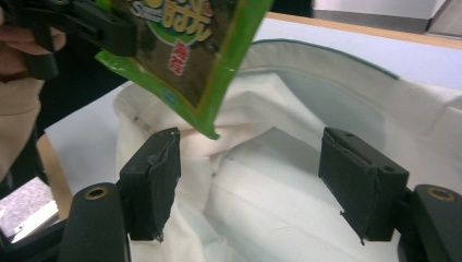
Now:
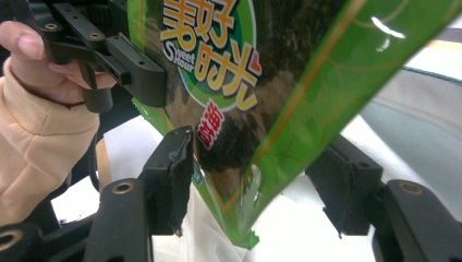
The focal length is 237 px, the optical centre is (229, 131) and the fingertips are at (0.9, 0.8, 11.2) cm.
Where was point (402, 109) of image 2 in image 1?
[310, 76]
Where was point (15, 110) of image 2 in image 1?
out of view
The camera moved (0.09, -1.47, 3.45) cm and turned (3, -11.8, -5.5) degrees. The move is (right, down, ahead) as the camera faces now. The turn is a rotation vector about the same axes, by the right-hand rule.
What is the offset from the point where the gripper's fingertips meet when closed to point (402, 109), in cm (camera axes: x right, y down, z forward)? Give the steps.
In image 1: (310, 76)
Lens distortion: small
With the camera's turn undone = (310, 76) rotated by (-3, 11.8, 5.5) degrees = (373, 95)
Disparity in x = 373 - 402 = -29 px
Pixels from centre = 373 - 229 = 144 px
Depth = (focal length × move right - pixels from centre × move ahead) / disparity = (237 × 0.09 - 144 × 3.45) / (-29) = (21.33 - 496.8) / (-29) = -475.47 / (-29) = 16.4 cm
Right of the camera = (x - centre x) × depth / focal length = (402 - 229) × 16.4 / 237 = 12.0 cm
Down from the camera = (y - centre y) × depth / focal length = (109 - 131) × 16.4 / 237 = -1.5 cm
From the fingertips = (right, down, depth) - fingertips = (12.0, -1.5, 16.4) - (0.9, 0.8, 11.2) = (11.1, -2.3, 5.2) cm
Would closing now pinch that exact spot? no
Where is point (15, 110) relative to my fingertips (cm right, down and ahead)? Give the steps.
In image 1: out of view, so can't triangulate
Depth by eye ≈ 23.7 cm
Right of the camera ≈ -21.6 cm
Down from the camera ≈ -2.1 cm
From the fingertips = (right, down, depth) - fingertips = (-21.6, -2.1, 23.7) - (0.9, 0.8, 11.2) = (-22.5, -2.9, 12.5) cm
Would closing now pinch that exact spot? no
